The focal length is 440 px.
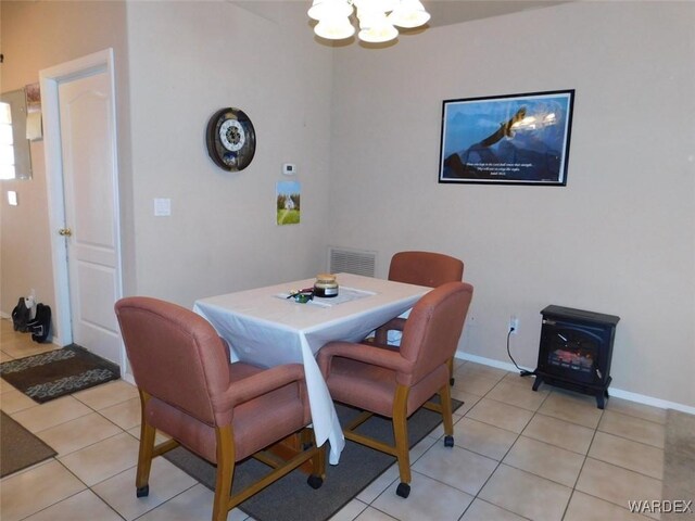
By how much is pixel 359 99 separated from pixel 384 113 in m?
0.32

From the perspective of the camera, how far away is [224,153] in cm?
329

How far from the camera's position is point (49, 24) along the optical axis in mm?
3314

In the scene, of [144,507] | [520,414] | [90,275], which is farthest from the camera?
[90,275]

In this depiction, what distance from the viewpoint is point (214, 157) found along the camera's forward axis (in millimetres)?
3244

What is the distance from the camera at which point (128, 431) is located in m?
2.53

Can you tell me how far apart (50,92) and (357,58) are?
8.38ft

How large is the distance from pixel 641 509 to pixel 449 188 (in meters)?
2.48

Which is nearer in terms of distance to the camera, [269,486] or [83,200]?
[269,486]

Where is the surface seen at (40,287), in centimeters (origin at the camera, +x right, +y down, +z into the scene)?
(-269, 23, 388)

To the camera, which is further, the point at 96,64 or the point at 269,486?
the point at 96,64

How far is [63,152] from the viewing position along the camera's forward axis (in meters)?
3.50

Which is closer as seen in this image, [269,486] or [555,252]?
[269,486]

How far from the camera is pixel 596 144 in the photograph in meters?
3.04

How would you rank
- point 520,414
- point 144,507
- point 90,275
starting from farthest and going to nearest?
1. point 90,275
2. point 520,414
3. point 144,507

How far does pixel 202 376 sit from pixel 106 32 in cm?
252

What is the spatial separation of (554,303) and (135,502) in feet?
9.62

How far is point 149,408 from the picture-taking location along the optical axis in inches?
73.9

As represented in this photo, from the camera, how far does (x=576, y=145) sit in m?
3.12

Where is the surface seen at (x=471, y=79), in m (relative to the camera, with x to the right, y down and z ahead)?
(0.98, -1.43, 3.50)

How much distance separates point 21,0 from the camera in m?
3.55

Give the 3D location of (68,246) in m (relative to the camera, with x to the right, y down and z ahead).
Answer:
(-2.26, -0.11, 3.59)

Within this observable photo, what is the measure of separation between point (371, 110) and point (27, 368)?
11.5ft
